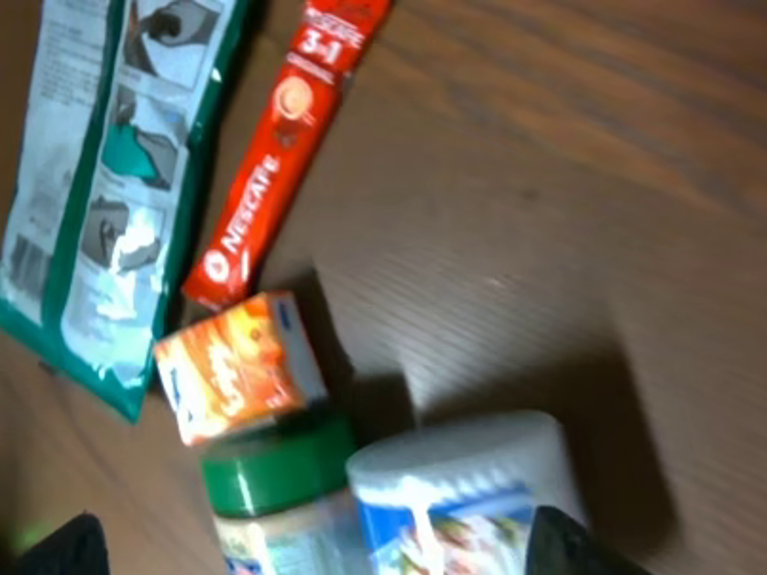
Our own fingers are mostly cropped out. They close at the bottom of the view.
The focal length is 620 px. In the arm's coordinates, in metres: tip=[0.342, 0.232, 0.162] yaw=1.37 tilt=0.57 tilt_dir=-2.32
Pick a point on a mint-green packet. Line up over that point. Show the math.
Mint-green packet: pixel (90, 263)
Where the gripper would land: (514, 375)
Offset right in the picture ≈ -0.205 m
Offset up in the picture ≈ 0.041 m
Picture right, in the arm's axes = (cos(yaw), sin(yaw)) = (cos(1.37), sin(1.37)) = (0.199, 0.980)
Picture up, in the arm's axes = (-sin(yaw), cos(yaw)) = (-0.980, 0.199)
Move = offset right * picture right + offset up * picture up = -0.205 * (0.199, 0.980) + 0.041 * (-0.980, 0.199) = (-0.081, -0.193) m
Target = tip + move = (0.342, 0.232) + (-0.081, -0.193) = (0.261, 0.039) m
Length of the move = sqrt((-0.081)^2 + (-0.193)^2) = 0.209 m
Lined up before moving (within 0.02 m)? 0.209 >= 0.02, so no
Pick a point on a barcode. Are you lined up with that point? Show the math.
Barcode: pixel (31, 259)
Where the gripper would land: (514, 375)
Offset right in the picture ≈ -0.265 m
Offset up in the picture ≈ 0.042 m
Picture right, in the arm's axes = (cos(yaw), sin(yaw)) = (cos(1.37), sin(1.37)) = (0.199, 0.980)
Picture up, in the arm's axes = (-sin(yaw), cos(yaw)) = (-0.980, 0.199)
Move = offset right * picture right + offset up * picture up = -0.265 * (0.199, 0.980) + 0.042 * (-0.980, 0.199) = (-0.094, -0.251) m
Target = tip + move = (0.342, 0.232) + (-0.094, -0.251) = (0.248, -0.019) m
Length of the move = sqrt((-0.094)^2 + (-0.251)^2) = 0.268 m
Lined up (within 0.02 m)? 0.268 >= 0.02, so no
